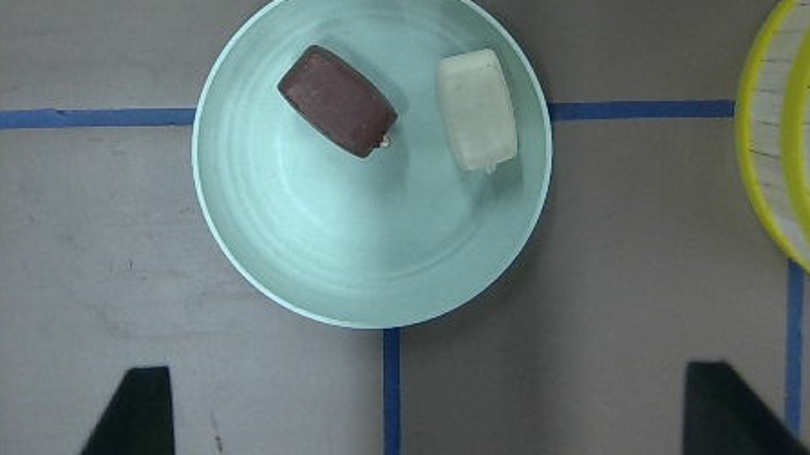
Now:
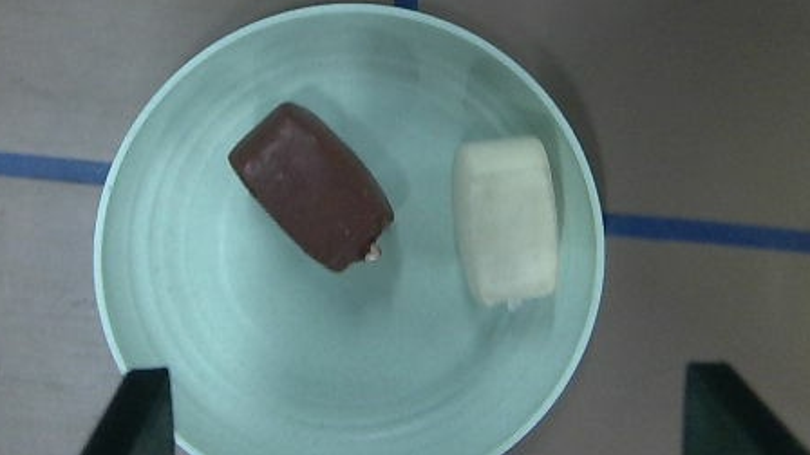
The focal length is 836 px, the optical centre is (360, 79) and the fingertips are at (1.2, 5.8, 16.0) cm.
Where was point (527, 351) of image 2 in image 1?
[507, 207]
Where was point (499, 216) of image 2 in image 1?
[468, 102]
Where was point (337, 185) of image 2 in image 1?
[354, 95]
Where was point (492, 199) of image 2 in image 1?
[462, 91]
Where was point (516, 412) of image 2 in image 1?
[503, 250]
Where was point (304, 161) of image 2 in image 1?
[330, 81]
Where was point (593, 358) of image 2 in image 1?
[559, 210]
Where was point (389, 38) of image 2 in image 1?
out of view
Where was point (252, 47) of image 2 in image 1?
[283, 13]
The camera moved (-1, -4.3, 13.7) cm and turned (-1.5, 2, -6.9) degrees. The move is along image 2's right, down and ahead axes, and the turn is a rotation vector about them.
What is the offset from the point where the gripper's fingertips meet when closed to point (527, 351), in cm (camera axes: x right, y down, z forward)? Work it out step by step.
Same point in image 1: (507, 207)
Lens distortion: small
With the camera's turn undone = (507, 207) rotated by (1.5, -2, 6.9) degrees = (462, 199)
Parallax in y = 199 − 351 = -152 px
Pixels from centre = 199 − 79 = 120 px
Depth = (focal length × move down − pixels from centre × move ahead) / parallax = (836 × (-4.3) − 120 × 13.7) / (-152) = (-3594.8 − 1644) / (-152) = -5238.8 / (-152) = 34.5 cm
Right of the camera = (x − centre x) × depth / focal length = (527 − 360) × 34.5 / 836 = 6.9 cm
Down from the camera = (y − centre y) × depth / focal length = (351 − 79) × 34.5 / 836 = 11.2 cm
From the fingertips = (right, down, depth) − fingertips = (6.9, 11.2, 34.5) − (1.2, 5.8, 16.0) = (5.7, 5.4, 18.5) cm
Between the fingers? no
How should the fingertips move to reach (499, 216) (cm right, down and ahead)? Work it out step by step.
Same point in image 1: (468, 102)
Lens distortion: small
With the camera's turn undone = (468, 102) rotated by (1.5, -2, 6.9) degrees = (436, 91)
Parallax in y = 91 − 216 = -125 px
Pixels from centre = 91 − 79 = 12 px
Depth = (focal length × move down − pixels from centre × move ahead) / parallax = (836 × (-4.3) − 12 × 13.7) / (-125) = (-3594.8 − 164.4) / (-125) = -3759.2 / (-125) = 30.1 cm
Right of the camera = (x − centre x) × depth / focal length = (499 − 360) × 30.1 / 836 = 5.0 cm
Down from the camera = (y − centre y) × depth / focal length = (216 − 79) × 30.1 / 836 = 4.9 cm
From the fingertips = (right, down, depth) − fingertips = (5.0, 4.9, 30.1) − (1.2, 5.8, 16.0) = (3.8, -0.9, 14.1) cm
Between the fingers? no
